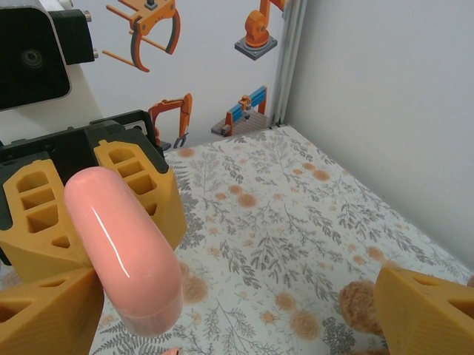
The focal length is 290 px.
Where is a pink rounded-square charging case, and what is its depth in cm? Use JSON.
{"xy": [134, 260], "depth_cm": 8.1}
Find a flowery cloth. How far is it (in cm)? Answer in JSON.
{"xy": [285, 228], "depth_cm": 55.5}
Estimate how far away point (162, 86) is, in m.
0.701
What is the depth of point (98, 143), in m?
0.142
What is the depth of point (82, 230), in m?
0.092
